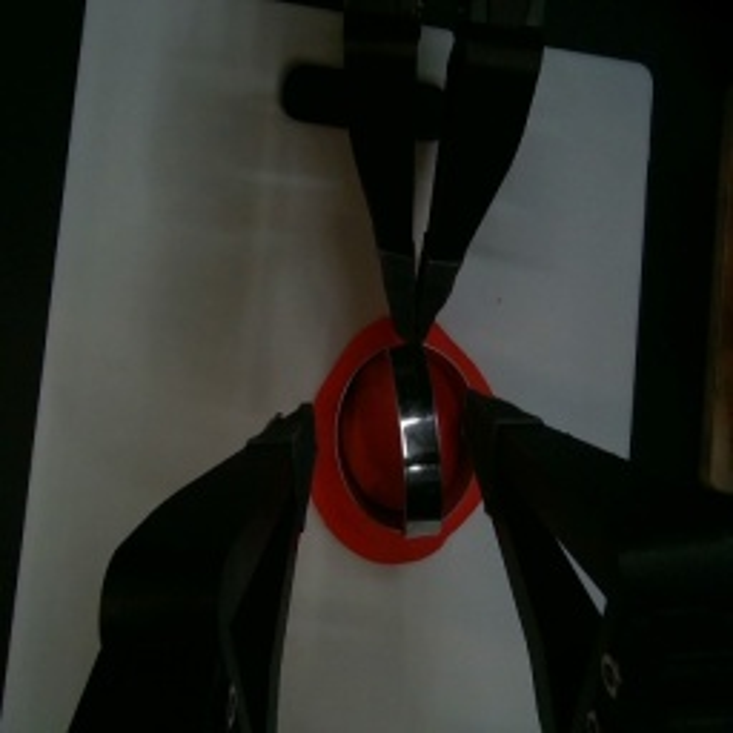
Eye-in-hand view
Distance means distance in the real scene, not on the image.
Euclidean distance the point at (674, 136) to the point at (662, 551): 0.23 m
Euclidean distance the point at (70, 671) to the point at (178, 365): 0.12 m
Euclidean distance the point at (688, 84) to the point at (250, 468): 0.28 m
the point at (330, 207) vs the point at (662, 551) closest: the point at (662, 551)
